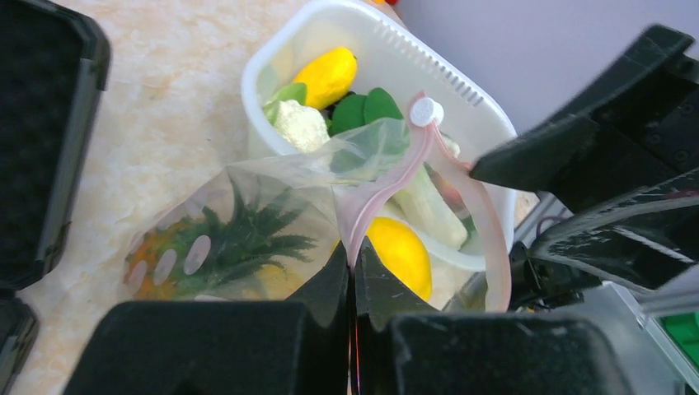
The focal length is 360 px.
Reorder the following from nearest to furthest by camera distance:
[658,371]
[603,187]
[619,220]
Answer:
[619,220], [603,187], [658,371]

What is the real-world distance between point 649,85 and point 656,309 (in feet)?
2.435

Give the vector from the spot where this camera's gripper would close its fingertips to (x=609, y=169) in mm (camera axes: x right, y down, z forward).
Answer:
(142, -35, 47)

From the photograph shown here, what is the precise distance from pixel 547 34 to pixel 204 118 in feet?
2.010

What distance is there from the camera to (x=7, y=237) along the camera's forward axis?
0.271m

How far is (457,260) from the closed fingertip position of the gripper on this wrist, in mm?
227

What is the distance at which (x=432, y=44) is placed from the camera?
812mm

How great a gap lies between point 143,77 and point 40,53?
20.3 cm

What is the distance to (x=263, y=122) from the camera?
319 millimetres

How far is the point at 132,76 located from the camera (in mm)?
439

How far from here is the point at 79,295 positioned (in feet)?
1.069

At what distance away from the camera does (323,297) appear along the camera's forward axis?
84mm

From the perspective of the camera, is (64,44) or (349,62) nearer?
(64,44)

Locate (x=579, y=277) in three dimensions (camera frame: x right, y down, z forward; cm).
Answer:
(27.9, 10.0, 44.0)

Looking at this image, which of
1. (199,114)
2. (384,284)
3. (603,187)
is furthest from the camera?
(199,114)

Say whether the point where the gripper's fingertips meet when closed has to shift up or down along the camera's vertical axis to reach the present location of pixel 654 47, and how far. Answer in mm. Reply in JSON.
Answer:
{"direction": "up", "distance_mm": 94}

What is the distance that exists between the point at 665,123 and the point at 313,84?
394 millimetres

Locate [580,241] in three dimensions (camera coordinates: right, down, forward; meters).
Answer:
(0.099, 0.019, 0.155)

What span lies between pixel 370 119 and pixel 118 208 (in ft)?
0.996

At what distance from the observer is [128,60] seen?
44.5 centimetres

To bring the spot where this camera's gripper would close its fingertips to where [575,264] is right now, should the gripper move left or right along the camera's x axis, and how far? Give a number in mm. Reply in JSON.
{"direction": "right", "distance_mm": 104}

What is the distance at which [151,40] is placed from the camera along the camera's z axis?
1.551 feet

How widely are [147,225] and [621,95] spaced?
415 millimetres

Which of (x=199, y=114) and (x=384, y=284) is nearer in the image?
(x=384, y=284)

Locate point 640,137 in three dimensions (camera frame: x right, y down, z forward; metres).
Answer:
(0.151, -0.032, 0.186)

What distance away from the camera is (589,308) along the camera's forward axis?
64.8 centimetres
